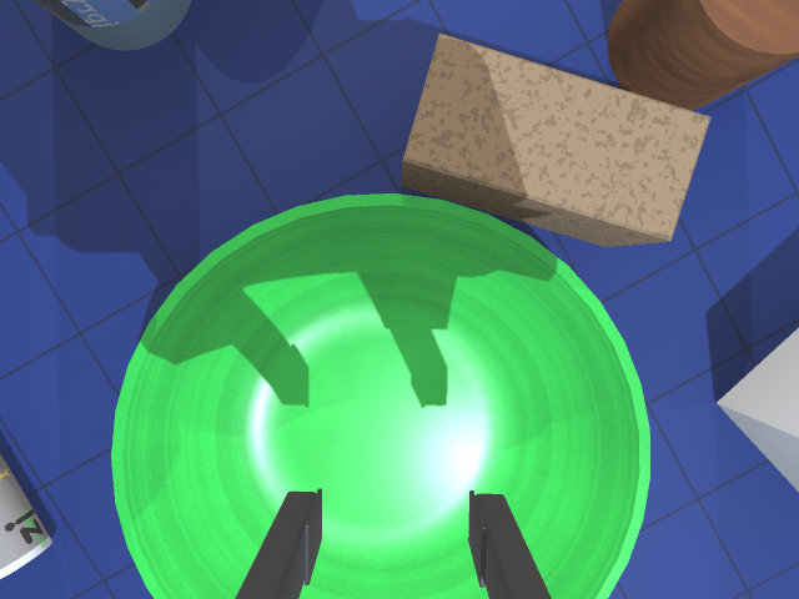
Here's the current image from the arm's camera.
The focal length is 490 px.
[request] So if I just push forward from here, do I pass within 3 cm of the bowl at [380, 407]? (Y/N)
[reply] Y
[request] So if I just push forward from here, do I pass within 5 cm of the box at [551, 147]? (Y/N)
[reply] N
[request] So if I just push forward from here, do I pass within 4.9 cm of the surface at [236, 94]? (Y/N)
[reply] N
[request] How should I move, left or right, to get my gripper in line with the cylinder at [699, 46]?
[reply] I'd say right.
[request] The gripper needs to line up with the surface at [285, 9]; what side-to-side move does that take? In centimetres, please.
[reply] Best guess: 3 cm to the left.
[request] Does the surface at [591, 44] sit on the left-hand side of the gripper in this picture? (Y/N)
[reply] N
